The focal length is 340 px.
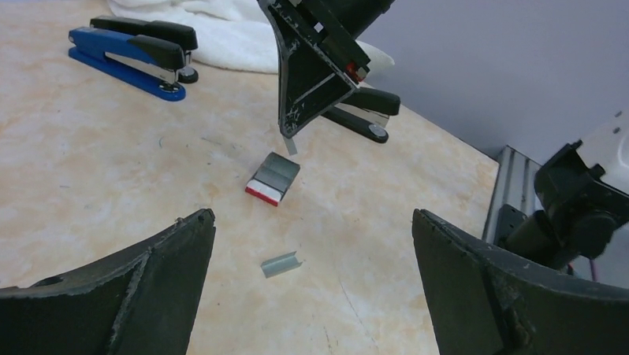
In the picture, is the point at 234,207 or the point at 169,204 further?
the point at 234,207

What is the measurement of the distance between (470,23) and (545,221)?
39.7cm

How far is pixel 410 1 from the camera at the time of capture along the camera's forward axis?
0.635 m

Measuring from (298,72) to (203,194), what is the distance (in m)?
0.157

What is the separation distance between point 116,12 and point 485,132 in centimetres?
69.5

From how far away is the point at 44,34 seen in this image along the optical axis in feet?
1.448

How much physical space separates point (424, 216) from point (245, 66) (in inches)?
18.49

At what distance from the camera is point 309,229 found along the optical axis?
1.170ft

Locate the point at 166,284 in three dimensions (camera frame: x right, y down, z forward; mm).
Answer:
(-44, 32, 100)

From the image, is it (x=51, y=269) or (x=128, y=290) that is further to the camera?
(x=51, y=269)

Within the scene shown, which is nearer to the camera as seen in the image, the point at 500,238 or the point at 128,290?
the point at 128,290

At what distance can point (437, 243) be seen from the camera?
4.71 inches

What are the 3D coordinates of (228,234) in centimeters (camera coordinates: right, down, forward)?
(-8.1, 5.4, 31.9)

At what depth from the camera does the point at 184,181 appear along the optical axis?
346 millimetres

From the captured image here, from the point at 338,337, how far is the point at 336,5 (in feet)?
0.861

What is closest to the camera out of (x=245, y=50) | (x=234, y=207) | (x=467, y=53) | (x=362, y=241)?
(x=234, y=207)

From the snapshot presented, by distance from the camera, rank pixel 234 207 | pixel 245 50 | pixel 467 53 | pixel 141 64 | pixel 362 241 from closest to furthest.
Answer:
pixel 234 207, pixel 362 241, pixel 141 64, pixel 245 50, pixel 467 53

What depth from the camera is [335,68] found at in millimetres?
269

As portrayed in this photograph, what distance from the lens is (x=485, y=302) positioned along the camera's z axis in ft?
0.286

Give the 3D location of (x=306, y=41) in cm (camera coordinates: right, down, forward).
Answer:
(-0.6, -10.3, 25.4)

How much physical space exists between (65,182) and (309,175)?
9.65 inches

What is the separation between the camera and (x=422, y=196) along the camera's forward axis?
46.2 cm

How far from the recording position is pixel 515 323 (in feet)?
0.244
